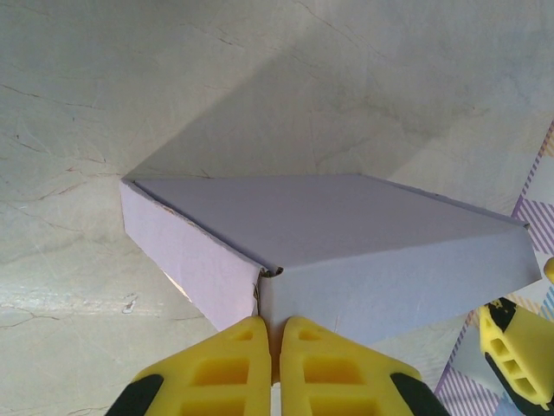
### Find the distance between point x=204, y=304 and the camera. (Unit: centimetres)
Maybe 11.7 centimetres.

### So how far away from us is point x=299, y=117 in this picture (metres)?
Point x=299, y=117 sits about 0.244 metres away.

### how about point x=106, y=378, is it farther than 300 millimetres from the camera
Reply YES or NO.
NO.

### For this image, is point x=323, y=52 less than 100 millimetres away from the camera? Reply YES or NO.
NO.

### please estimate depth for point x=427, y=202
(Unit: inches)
Roughly 7.9 inches.

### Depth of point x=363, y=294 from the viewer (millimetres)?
The camera is 107 millimetres from point x=363, y=294.

